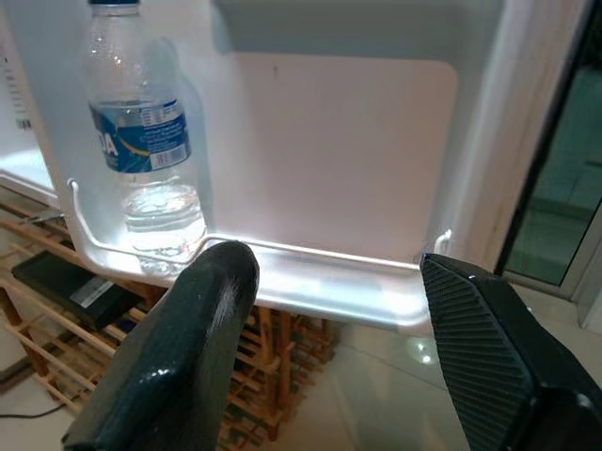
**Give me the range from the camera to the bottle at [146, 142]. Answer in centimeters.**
The bottle at [146, 142] is at a depth of 26.2 centimeters.

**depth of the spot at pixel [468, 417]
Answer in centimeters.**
Along the camera's viewing axis, the spot at pixel [468, 417] is 7.5 centimeters out.

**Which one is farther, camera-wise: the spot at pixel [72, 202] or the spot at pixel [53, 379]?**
Looking at the spot at pixel [72, 202] and the spot at pixel [53, 379], the one further back is the spot at pixel [53, 379].

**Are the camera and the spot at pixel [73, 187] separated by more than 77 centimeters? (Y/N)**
N

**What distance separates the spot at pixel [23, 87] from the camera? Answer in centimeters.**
The depth at the spot at pixel [23, 87] is 27.4 centimeters.

